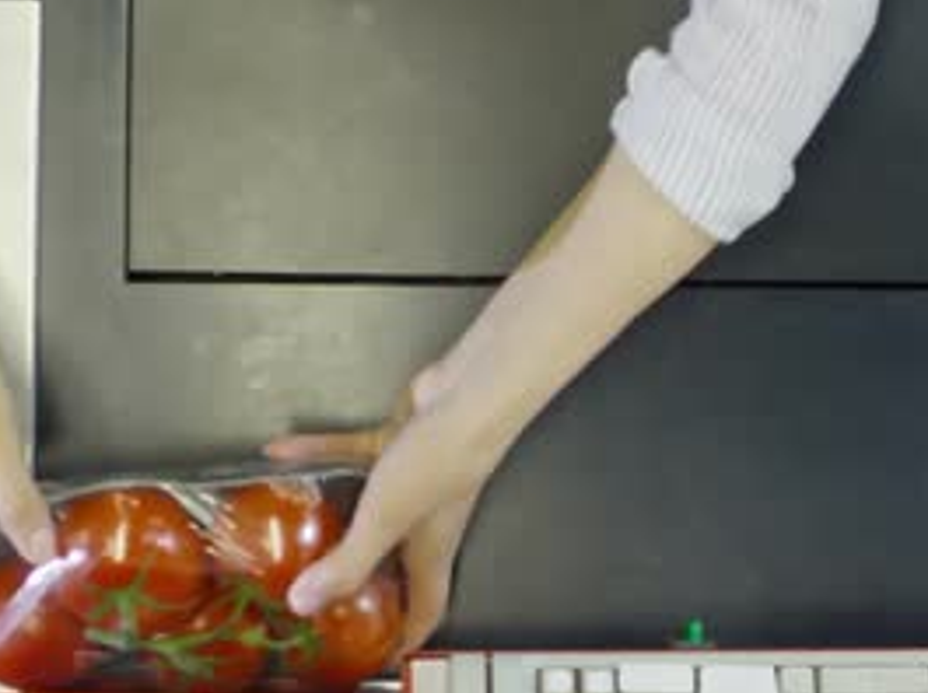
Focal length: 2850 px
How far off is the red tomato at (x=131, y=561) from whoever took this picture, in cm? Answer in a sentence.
Measured from the camera, the red tomato at (x=131, y=561) is 128.8 centimetres away.
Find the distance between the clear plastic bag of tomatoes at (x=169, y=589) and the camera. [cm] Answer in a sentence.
In this image, the depth of the clear plastic bag of tomatoes at (x=169, y=589) is roughly 129.0 centimetres.
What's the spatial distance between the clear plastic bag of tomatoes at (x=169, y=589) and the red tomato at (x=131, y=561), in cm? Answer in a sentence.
The direct distance between the clear plastic bag of tomatoes at (x=169, y=589) and the red tomato at (x=131, y=561) works out to 2.1 centimetres.
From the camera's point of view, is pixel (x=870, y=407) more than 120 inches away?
Nope.
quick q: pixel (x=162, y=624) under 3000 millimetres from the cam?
Yep.
